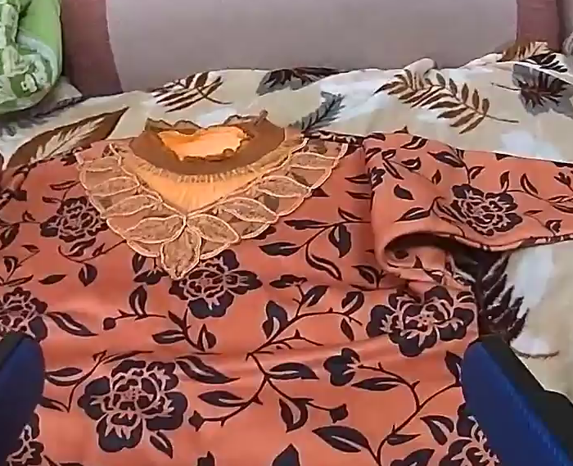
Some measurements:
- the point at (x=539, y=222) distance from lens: 398 millimeters
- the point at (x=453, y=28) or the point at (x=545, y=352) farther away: the point at (x=453, y=28)
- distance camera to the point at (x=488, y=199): 442 millimeters
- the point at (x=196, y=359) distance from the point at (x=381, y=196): 200 millimeters
